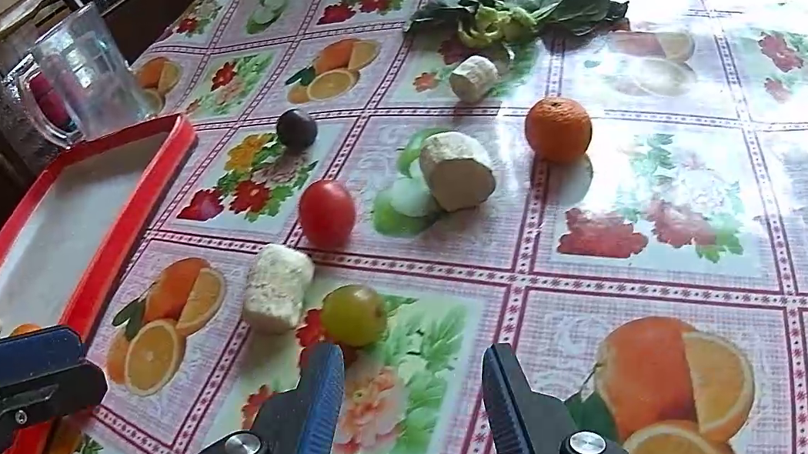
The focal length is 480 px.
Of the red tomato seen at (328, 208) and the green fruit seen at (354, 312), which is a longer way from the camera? The red tomato
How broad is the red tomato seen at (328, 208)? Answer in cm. Approx. 2.8 cm
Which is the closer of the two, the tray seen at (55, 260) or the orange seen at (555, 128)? The orange
